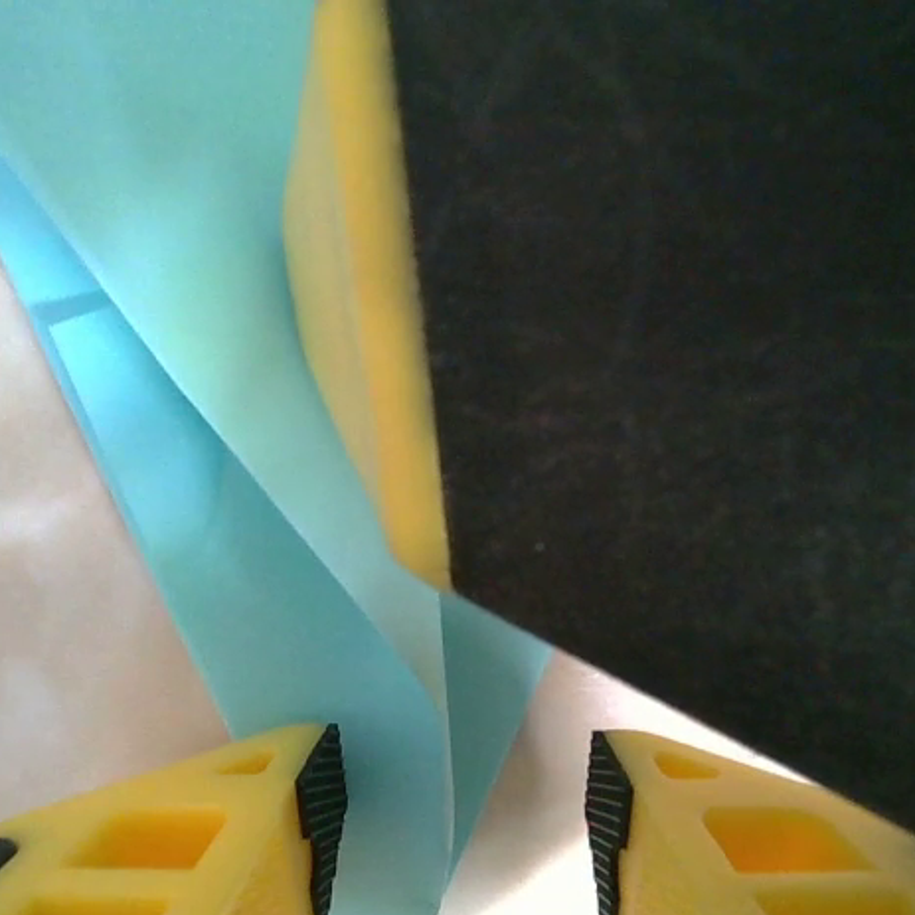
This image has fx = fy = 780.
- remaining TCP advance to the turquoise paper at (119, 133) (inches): 0.7
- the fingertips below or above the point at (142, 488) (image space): below
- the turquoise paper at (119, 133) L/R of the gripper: left
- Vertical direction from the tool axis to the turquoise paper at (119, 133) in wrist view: up
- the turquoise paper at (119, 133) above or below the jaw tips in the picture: above
